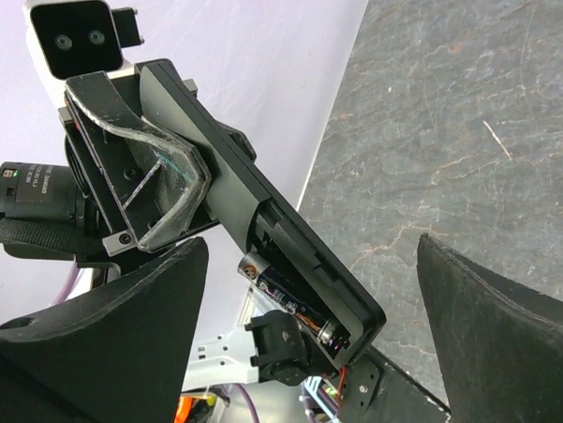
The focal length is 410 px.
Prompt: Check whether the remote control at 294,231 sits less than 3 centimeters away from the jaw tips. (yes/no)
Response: yes

